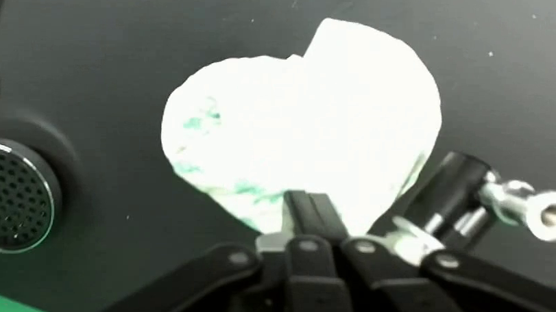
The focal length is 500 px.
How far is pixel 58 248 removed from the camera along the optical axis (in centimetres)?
40.6

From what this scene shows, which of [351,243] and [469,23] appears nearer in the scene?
[351,243]

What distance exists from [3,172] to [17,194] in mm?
20

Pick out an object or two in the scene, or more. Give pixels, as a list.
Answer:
- cloth (318, 118)

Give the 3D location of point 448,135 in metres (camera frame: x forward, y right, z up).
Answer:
(0.361, 0.115, 0.014)

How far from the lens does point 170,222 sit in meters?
0.39

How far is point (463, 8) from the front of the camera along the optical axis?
0.33m

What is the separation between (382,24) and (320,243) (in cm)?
23.8

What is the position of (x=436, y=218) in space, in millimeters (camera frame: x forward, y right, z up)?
(211, 63, -25)

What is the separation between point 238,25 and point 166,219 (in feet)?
0.53

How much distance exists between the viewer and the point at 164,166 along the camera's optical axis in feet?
1.23

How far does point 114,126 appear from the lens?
36.5 centimetres

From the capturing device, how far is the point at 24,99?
14.11 inches

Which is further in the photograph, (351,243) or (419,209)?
(419,209)

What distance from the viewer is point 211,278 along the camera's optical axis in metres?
0.11

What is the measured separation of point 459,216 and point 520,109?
0.18 metres

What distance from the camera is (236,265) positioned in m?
0.12

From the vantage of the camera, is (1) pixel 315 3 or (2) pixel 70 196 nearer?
(1) pixel 315 3
